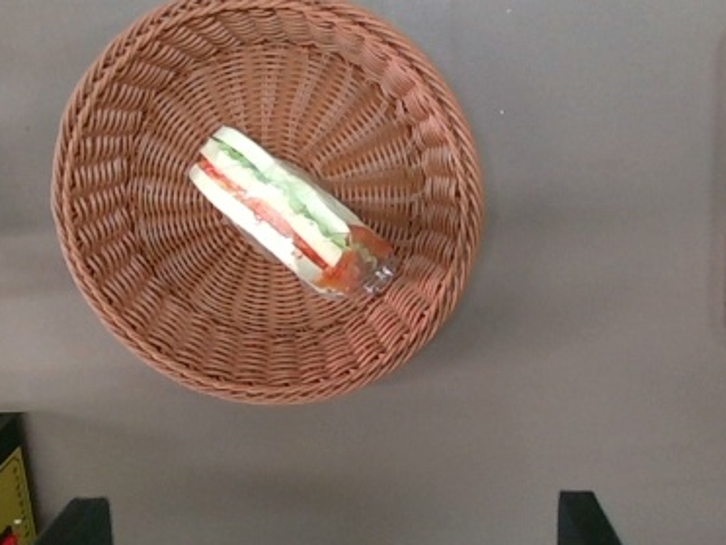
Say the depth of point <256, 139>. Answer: Approximately 22 inches.
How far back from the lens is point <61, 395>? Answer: Approximately 25 inches.
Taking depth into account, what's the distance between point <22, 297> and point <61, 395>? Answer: Approximately 3 inches.
